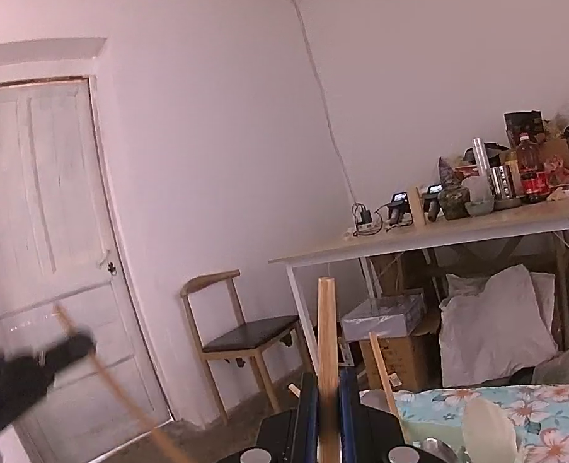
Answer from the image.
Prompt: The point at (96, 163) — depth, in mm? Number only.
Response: 1874

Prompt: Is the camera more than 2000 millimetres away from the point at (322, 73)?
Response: yes

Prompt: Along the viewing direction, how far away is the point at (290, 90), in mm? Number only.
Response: 2691

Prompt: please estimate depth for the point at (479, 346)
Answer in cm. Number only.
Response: 144.1

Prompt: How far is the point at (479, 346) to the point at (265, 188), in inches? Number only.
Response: 59.2

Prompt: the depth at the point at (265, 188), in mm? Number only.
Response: 2361

